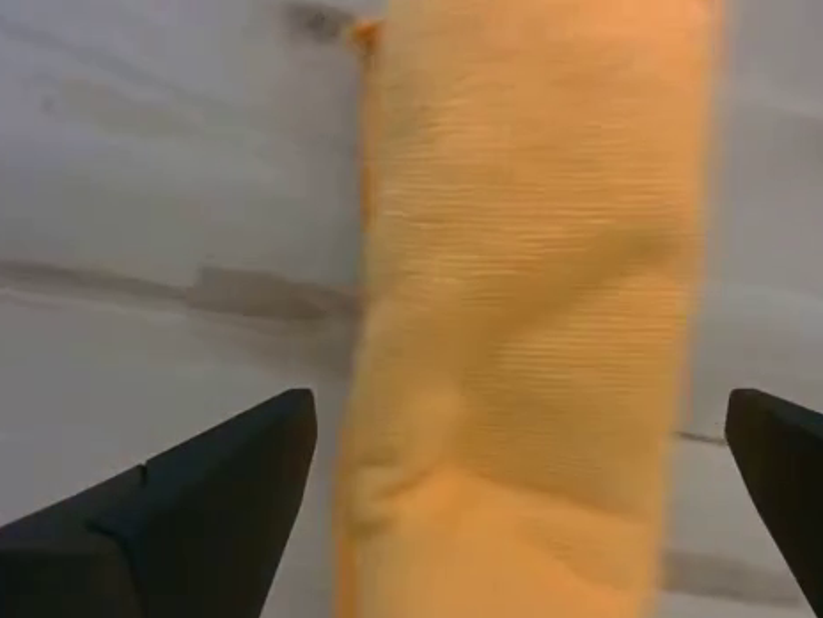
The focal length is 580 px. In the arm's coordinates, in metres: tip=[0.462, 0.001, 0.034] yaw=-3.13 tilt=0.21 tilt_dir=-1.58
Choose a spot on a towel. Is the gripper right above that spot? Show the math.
Towel: at (536, 107)
Going straight down, the gripper lands at: (535, 395)
Offset right in the image: about -0.001 m
Offset up in the image: about 0.060 m
Image right, in the arm's axes = (cos(yaw), sin(yaw)) = (cos(-3.13), sin(-3.13)) = (-1.000, -0.012)
Image up, in the arm's axes = (-sin(yaw), cos(yaw)) = (0.012, -1.000)
Move = offset right * image right + offset up * image up = -0.001 * (-1.000, -0.012) + 0.060 * (0.012, -1.000) = (0.002, -0.060) m
Target = tip + move = (0.462, 0.001) + (0.002, -0.060) = (0.464, -0.059) m
Distance to move = sqrt(0.002^2 + (-0.060)^2) = 0.060 m
Lined up (within 0.02 m)? 0.060 >= 0.02, so no
